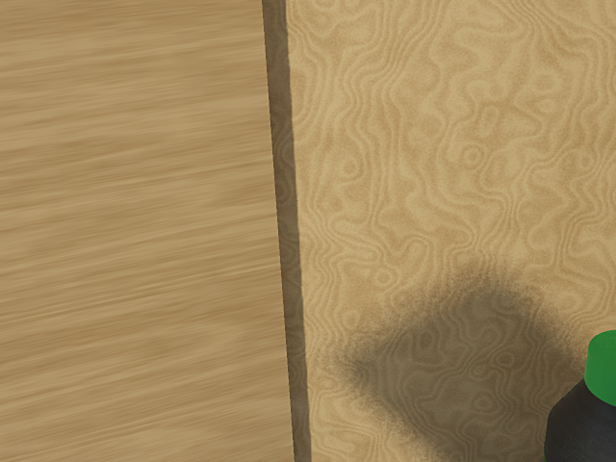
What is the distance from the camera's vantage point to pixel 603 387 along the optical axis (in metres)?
0.28

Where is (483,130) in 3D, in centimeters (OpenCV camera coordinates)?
(7.0, -4.0, 31.8)

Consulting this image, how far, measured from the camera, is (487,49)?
0.30 meters

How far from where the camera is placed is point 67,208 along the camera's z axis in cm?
29.8

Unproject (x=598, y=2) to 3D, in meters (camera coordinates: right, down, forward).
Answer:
(0.107, -0.084, 0.292)

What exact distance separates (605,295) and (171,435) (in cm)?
20.2

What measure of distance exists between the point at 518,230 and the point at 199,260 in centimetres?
13.4

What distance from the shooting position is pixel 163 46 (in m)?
0.28

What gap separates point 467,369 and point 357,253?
0.08m

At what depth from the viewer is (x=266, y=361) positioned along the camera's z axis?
361 millimetres

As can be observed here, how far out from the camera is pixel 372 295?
0.36m

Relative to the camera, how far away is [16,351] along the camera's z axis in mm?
316

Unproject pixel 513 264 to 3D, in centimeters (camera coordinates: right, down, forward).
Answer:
(8.9, 1.4, 34.5)

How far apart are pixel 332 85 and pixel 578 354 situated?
170 millimetres

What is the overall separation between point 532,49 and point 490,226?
0.250 feet

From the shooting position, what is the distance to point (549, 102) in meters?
0.31

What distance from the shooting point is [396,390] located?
0.38 metres

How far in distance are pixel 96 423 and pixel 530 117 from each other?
8.68 inches
